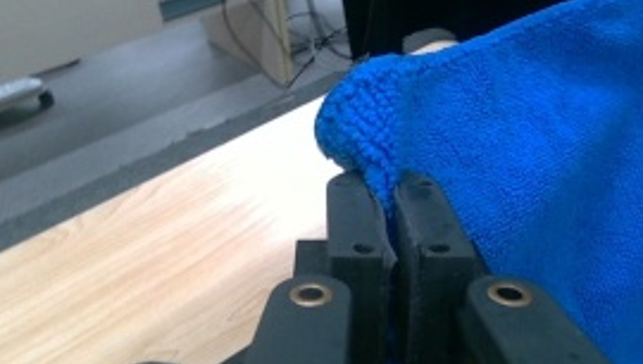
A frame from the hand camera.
farthest of the terry fabric at 584,158 and pixel 446,265 ... The terry fabric at 584,158.
estimated depth of pixel 320,220 ... 42.6 cm.
pixel 539,84 depth from viewpoint ... 16.6 cm.
estimated depth of pixel 3,224 ... 136.0 cm.
